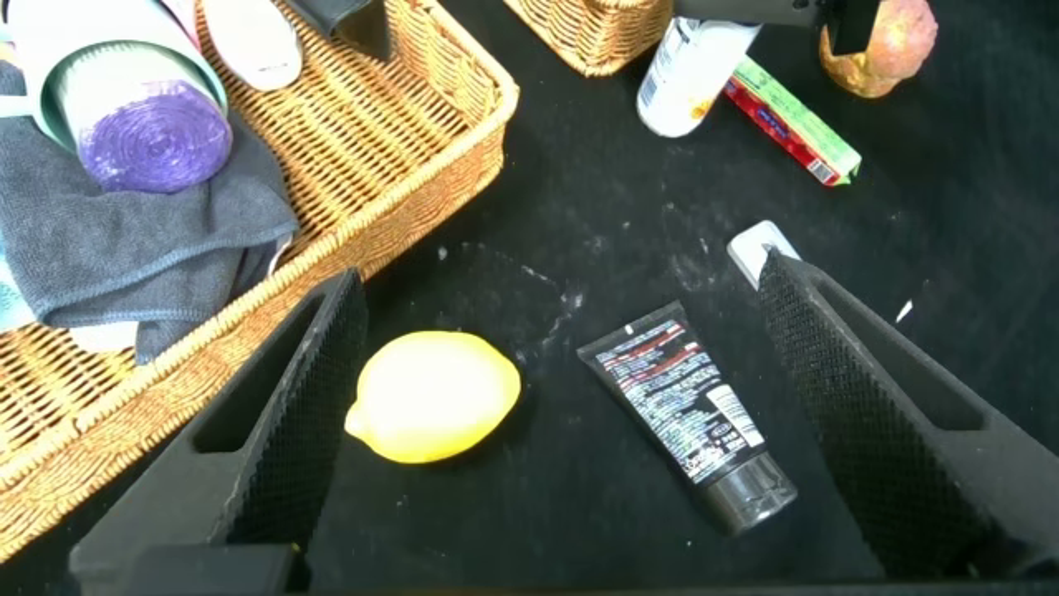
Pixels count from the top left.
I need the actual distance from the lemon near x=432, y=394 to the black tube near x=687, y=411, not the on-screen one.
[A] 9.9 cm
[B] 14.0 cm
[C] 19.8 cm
B

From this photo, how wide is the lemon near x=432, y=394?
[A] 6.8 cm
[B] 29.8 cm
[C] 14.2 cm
A

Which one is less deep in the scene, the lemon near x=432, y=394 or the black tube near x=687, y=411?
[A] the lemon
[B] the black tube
A

